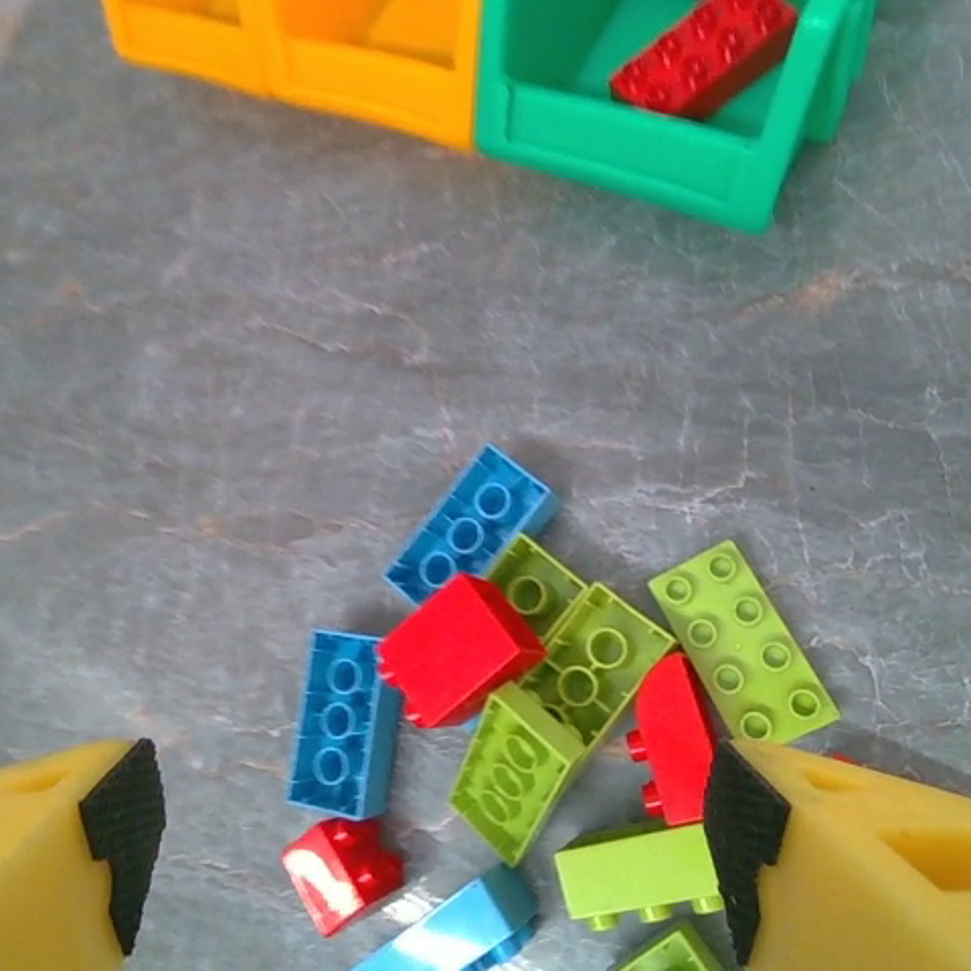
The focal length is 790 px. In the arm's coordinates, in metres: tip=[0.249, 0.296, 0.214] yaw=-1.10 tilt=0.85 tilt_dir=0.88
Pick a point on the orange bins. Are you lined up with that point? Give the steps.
Orange bins: at (300, 51)
Where the gripper would land if lowered vertically: (659, 746)
Offset right in the image ~ -0.125 m
Offset up in the image ~ 0.295 m
Image right, in the arm's axes = (cos(yaw), sin(yaw)) = (cos(-1.10), sin(-1.10)) = (0.454, -0.891)
Image up, in the arm's axes = (-sin(yaw), cos(yaw)) = (0.891, 0.454)
Move = offset right * image right + offset up * image up = -0.125 * (0.454, -0.891) + 0.295 * (0.891, 0.454) = (0.206, 0.245) m
Target = tip + move = (0.249, 0.296) + (0.206, 0.245) = (0.455, 0.541) m
Distance to move = sqrt(0.206**2 + 0.245**2) = 0.320 m
Lined up (within 0.02 m)? 0.320 >= 0.02, so no
